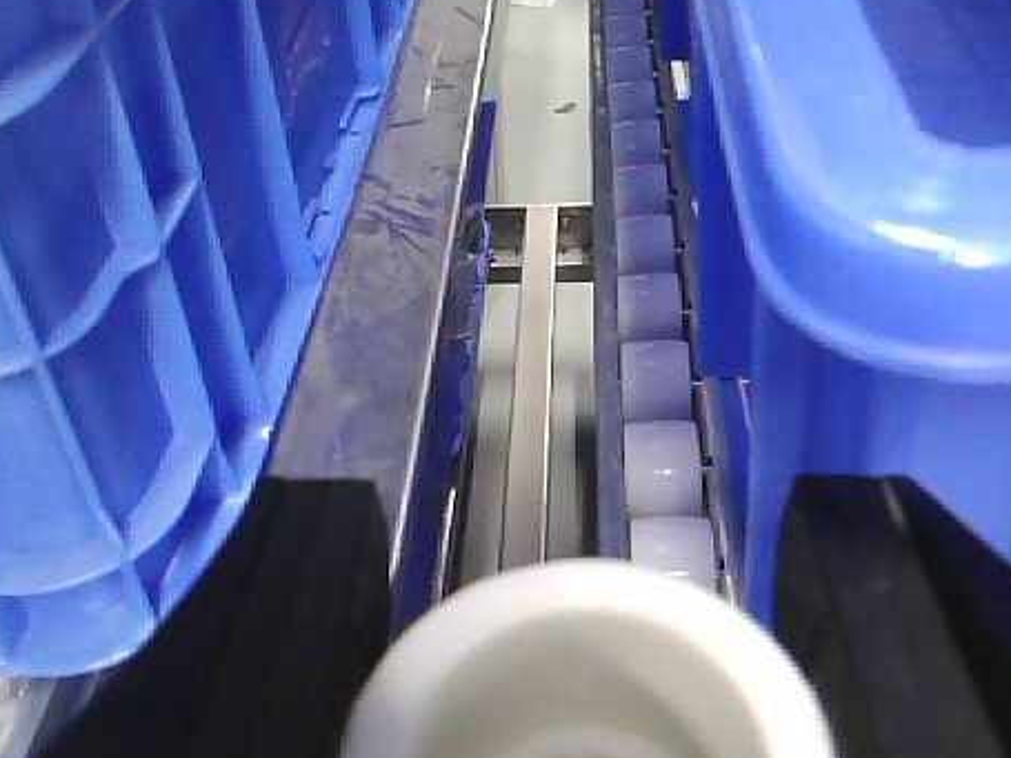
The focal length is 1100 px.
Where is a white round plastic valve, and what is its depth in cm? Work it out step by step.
Position in the image: (589, 681)
Endpoints: (363, 692), (812, 692)
Span in the image = 812 − 363 = 449 px
Actual span ≈ 3.6 cm
Distance from the camera = focal length × actual span ÷ span in the image = 1100 × 3.6 ÷ 449 = 8.8 cm
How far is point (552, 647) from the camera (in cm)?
9.5
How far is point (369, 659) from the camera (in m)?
0.094
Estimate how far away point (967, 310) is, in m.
0.111
